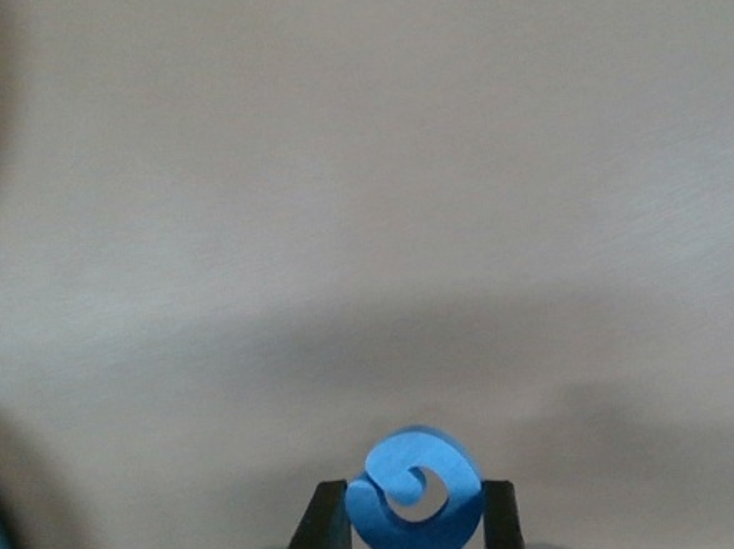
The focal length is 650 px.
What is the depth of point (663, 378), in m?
0.208
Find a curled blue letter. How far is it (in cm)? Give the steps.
Position in the image: (392, 475)
Edges: (370, 545), (465, 450)
Size in pixels = √((465 − 370)² + (545 − 450)²) = 134 px
Actual size ≈ 3.1 cm
Depth = focal length × actual size ÷ size in pixels = 650 × 3.1 ÷ 134 = 15.0 cm
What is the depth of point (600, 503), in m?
0.212
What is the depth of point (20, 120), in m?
0.249
